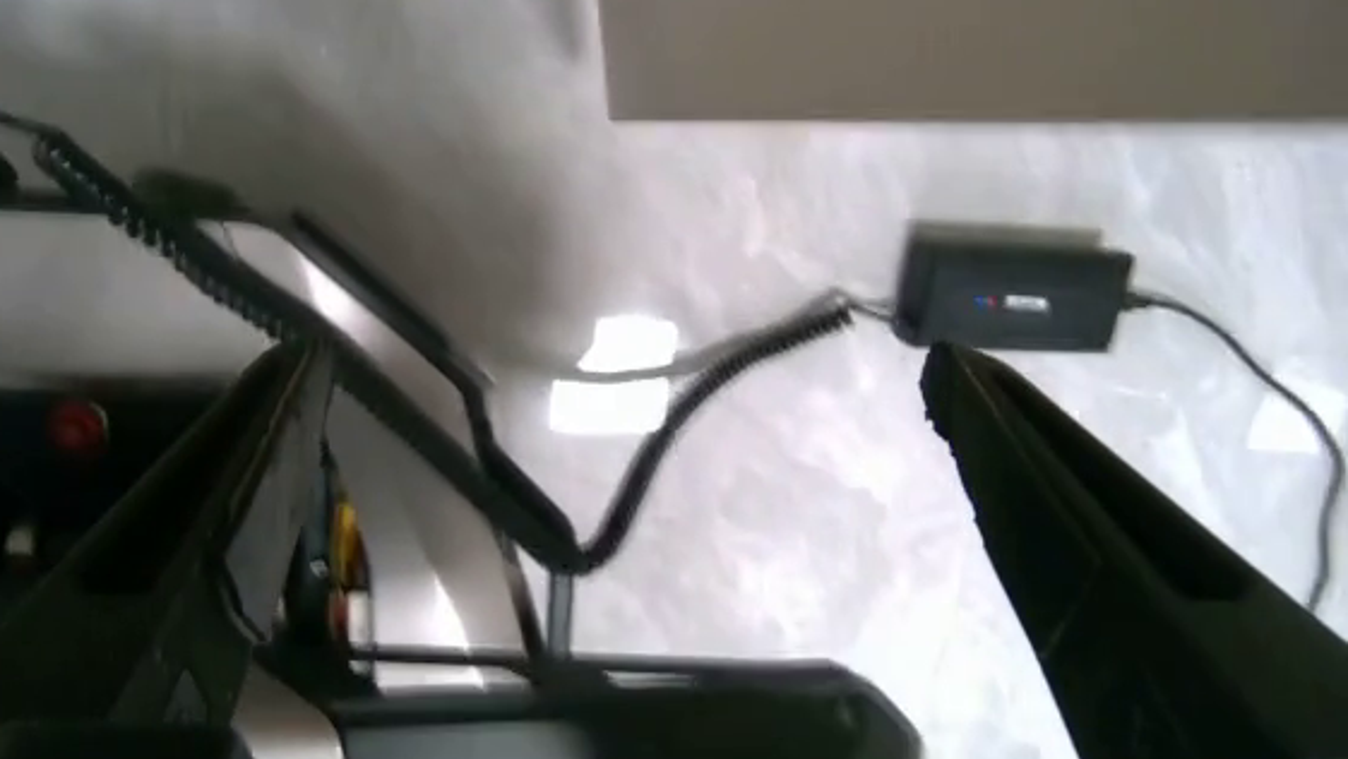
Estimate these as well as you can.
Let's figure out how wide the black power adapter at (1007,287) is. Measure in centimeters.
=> 11.6 centimeters
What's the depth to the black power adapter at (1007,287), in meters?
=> 0.704 meters
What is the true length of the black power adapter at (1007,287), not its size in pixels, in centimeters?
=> 21.2 centimeters
